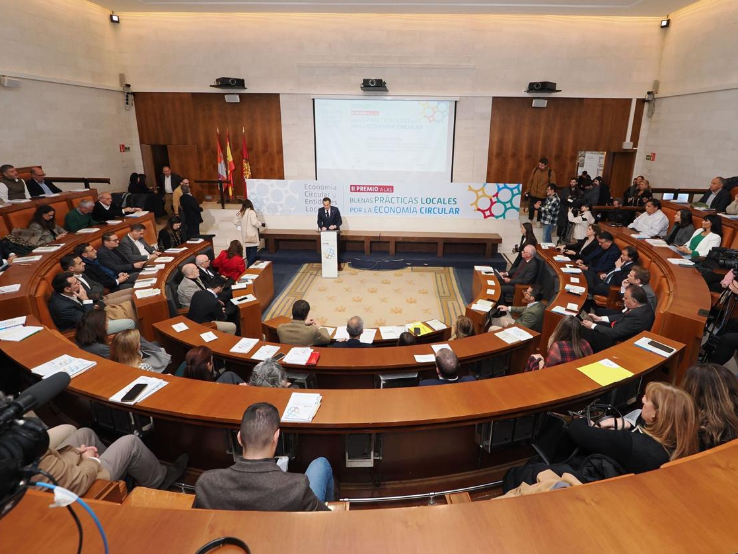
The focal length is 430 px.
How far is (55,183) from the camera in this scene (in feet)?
31.8

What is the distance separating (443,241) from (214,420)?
24.4ft

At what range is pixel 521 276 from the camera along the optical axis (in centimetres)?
658

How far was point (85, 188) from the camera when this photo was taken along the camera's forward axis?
400 inches

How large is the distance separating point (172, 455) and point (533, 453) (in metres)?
2.72

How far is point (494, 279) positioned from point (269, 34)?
864 cm

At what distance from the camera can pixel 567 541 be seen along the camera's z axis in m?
1.56

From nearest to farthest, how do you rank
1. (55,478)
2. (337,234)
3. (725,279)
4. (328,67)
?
(55,478)
(725,279)
(337,234)
(328,67)

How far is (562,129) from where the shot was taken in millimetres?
11177

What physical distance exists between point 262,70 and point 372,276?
6.55 meters

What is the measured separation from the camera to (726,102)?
8319mm

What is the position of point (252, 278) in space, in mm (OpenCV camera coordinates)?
(-1755, 26, 6596)

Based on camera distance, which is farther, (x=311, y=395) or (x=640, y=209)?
(x=640, y=209)

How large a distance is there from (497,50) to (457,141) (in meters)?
2.32

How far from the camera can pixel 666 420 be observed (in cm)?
232

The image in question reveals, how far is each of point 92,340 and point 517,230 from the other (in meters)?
8.39

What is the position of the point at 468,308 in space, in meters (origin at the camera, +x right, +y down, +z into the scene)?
(1.31, 0.41, 5.64)

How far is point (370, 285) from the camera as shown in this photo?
8.08 metres

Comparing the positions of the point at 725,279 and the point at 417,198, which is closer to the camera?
the point at 725,279

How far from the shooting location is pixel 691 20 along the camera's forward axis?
9.33 metres

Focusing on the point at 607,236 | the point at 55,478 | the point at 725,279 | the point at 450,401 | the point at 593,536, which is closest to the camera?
the point at 593,536

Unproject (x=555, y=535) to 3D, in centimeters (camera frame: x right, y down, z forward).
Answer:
(69, 96, 158)

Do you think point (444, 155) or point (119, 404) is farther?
point (444, 155)
